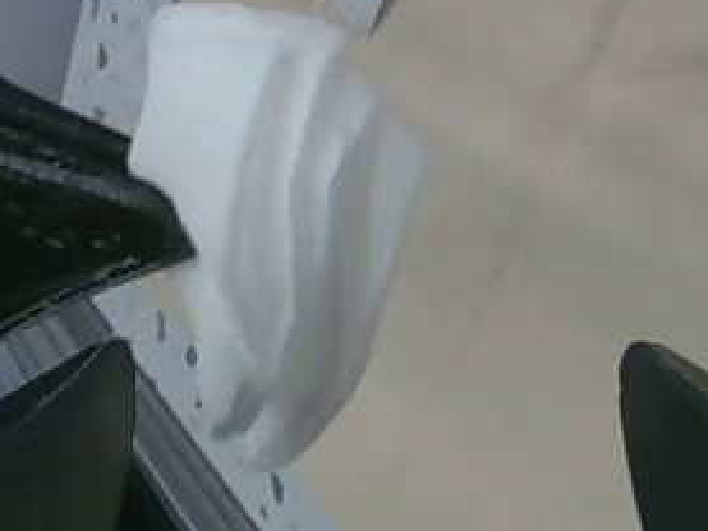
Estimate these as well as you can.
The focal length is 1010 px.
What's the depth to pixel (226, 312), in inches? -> 6.1in
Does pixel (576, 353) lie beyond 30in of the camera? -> no
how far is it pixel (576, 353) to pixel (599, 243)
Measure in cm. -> 3.8cm
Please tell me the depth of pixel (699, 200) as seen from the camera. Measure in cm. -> 29.9cm
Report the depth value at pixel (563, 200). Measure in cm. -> 34.2cm
